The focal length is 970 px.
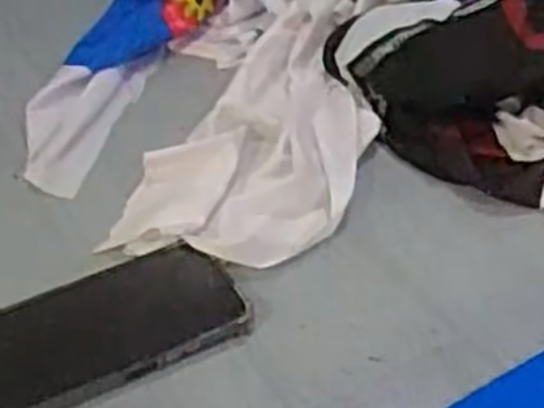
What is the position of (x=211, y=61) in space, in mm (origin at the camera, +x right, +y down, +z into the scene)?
(-49, -116, 796)

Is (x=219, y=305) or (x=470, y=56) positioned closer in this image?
(x=219, y=305)

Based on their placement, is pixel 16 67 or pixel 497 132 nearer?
pixel 497 132

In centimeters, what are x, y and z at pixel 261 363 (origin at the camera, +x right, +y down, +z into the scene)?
(-0.6, 8.9, 53.9)

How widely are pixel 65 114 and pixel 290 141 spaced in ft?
0.573

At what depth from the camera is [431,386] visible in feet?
1.692

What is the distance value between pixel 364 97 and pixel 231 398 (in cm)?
27.6

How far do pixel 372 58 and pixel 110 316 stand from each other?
0.891 feet

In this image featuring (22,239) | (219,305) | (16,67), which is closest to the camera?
(219,305)

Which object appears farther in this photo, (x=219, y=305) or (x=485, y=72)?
(x=485, y=72)

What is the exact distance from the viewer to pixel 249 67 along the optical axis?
775 mm

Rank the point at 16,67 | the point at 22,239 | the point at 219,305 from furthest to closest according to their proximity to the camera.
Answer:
the point at 16,67
the point at 22,239
the point at 219,305

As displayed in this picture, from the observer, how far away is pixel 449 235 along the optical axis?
0.616 metres

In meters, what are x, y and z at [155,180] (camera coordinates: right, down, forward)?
(-0.078, -0.016, 0.657)

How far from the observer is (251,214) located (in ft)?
2.025

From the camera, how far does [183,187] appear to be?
64.6 centimetres

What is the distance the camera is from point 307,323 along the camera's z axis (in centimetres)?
55.8

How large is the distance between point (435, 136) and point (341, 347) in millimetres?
207

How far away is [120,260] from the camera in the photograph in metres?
0.600

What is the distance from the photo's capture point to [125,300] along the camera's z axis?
570 mm

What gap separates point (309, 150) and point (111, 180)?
0.458ft

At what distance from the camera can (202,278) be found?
581 mm

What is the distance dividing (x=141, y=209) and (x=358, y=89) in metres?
0.187
